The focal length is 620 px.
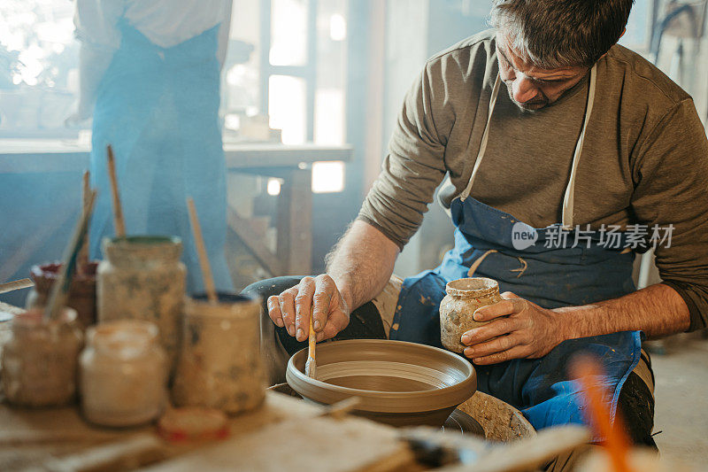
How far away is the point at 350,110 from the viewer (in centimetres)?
471

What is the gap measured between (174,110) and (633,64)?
1723mm

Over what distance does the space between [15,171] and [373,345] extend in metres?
1.74

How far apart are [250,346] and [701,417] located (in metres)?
2.55

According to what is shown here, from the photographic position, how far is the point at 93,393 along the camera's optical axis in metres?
0.64

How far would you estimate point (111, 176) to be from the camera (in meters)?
0.81

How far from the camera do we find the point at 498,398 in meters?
1.43

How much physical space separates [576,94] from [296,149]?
6.12ft

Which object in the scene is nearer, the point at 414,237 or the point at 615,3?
the point at 615,3

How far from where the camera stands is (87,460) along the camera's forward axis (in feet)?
1.91

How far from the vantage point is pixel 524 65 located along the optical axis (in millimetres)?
1432

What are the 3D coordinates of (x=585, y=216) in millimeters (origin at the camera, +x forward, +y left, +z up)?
(1664, -621, 52)

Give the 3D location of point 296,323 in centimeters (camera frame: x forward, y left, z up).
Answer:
(133, 12, -19)

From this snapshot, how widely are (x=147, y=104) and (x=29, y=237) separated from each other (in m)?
0.90

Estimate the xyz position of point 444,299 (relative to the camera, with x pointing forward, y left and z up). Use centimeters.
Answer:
(144, -21, -15)

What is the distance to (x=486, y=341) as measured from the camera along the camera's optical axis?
1.39m

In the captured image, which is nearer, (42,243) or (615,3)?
(615,3)

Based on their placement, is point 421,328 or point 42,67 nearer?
point 421,328

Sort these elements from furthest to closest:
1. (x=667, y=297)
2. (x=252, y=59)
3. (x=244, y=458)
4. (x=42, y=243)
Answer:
(x=252, y=59) > (x=42, y=243) > (x=667, y=297) > (x=244, y=458)

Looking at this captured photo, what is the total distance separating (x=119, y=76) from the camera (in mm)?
2398

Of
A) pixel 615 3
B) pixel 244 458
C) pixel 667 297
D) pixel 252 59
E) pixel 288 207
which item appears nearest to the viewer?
pixel 244 458

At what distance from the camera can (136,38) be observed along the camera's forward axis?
93.6 inches

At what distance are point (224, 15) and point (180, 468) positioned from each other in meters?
2.34
